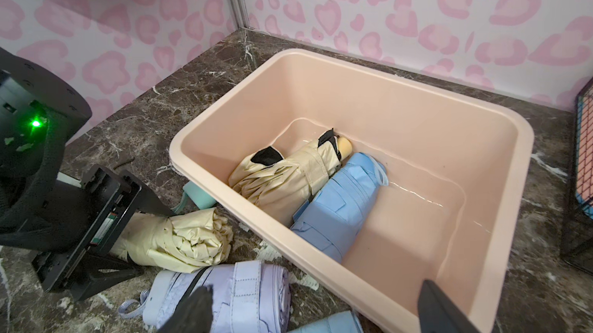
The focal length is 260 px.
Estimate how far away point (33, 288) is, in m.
0.34
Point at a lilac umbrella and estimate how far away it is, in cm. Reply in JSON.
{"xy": [239, 297], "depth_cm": 26.4}
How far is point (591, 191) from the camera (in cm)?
31.3
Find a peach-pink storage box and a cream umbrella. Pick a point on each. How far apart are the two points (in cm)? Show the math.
Peach-pink storage box: at (395, 110), depth ≈ 31.1 cm
Cream umbrella: at (183, 241), depth ≈ 28.7 cm
Gap across the image ≈ 28.1 cm
Depth gap = 31.1 - 28.7 = 2.4 cm
Total distance = √(gap across the image² + depth gap²) = √(28.1² + 2.4²) = 28.2 cm
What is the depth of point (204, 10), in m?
0.69
